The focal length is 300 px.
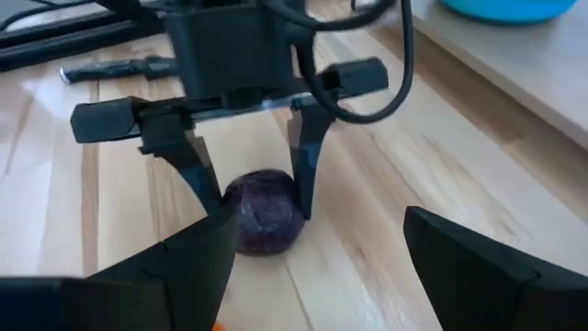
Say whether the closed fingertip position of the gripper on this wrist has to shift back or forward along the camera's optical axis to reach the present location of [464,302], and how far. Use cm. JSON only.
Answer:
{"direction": "back", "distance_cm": 3.5}

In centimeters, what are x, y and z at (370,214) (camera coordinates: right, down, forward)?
(6.0, 3.8, 23.5)

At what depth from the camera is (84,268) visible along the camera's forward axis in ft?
0.728

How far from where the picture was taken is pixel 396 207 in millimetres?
238

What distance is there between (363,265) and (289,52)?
0.504 feet

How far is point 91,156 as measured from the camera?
29.2 centimetres

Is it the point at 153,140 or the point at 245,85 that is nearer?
the point at 245,85

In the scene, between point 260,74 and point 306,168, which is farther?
point 306,168

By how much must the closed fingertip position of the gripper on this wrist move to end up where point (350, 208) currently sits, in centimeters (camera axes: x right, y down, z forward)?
(3.5, 1.5, 13.1)

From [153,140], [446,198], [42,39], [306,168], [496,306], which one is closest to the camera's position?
[496,306]

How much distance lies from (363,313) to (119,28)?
463 mm

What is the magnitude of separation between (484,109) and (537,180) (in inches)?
3.46

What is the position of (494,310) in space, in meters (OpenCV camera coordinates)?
(0.044, 0.031, 0.065)

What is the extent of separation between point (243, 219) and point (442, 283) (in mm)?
123

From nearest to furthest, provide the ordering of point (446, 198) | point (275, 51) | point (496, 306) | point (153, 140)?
point (496, 306), point (275, 51), point (153, 140), point (446, 198)

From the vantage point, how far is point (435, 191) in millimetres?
245

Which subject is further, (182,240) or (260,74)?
(260,74)

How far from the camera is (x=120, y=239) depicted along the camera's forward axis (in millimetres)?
235

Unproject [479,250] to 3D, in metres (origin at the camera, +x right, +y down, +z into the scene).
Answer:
(0.044, 0.020, 0.071)

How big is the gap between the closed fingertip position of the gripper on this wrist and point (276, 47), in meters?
0.070

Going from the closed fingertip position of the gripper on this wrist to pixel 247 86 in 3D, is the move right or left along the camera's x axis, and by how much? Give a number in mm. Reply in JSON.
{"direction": "left", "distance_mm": 30}

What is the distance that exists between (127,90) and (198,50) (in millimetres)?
295

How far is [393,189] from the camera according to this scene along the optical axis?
0.248m

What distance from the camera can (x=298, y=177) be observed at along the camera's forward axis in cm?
19.6

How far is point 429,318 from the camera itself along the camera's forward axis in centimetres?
18.8

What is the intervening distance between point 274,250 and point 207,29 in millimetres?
132

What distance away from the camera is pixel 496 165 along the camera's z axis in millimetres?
257
